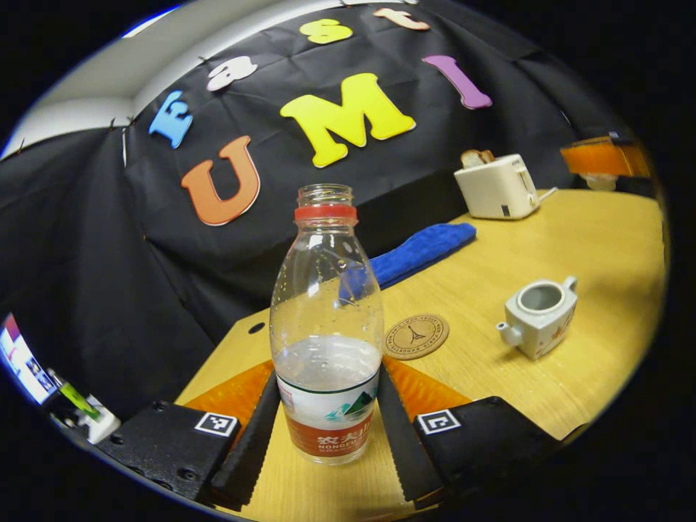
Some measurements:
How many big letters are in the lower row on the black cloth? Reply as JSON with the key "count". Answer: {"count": 3}
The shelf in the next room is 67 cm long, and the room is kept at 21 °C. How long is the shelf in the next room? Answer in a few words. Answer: 67 cm long
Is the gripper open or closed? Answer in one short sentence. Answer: The gripper is closed around a bottle.
I'm trying to tell which is farther from the camera, the round cork coaster at <416, 336> or point <495, 272>. Answer: point <495, 272>
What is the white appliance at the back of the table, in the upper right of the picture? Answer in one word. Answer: Toaster
